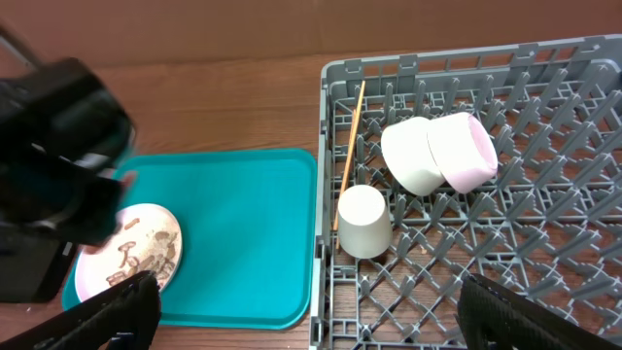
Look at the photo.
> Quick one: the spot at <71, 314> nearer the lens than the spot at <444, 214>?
Yes.
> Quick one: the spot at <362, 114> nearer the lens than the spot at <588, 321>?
No.
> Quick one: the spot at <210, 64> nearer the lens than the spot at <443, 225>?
No.
